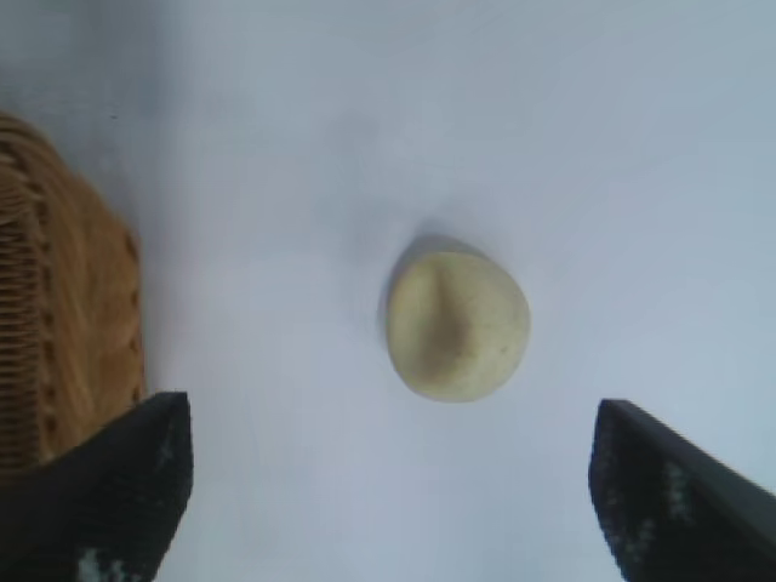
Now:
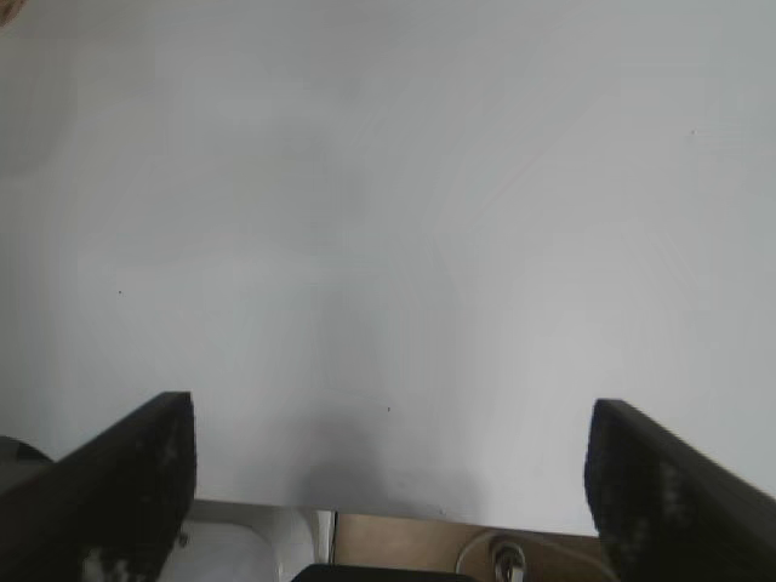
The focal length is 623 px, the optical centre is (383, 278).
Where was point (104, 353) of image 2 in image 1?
out of view
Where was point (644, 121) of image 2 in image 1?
out of view
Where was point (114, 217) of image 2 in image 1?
out of view
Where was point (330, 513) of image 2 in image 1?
out of view
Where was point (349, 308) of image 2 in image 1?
out of view
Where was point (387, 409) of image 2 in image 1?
out of view
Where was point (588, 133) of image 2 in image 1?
out of view
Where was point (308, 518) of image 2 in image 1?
out of view
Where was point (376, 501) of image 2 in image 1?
out of view
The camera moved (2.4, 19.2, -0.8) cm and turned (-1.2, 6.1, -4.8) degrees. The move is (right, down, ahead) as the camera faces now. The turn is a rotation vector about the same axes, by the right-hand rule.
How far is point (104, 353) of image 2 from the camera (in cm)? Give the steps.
Match in image 1: out of view, so can't triangulate
Depth ~ 31.1 cm
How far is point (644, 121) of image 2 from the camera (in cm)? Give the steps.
Match in image 1: out of view, so can't triangulate
Depth ~ 29.3 cm
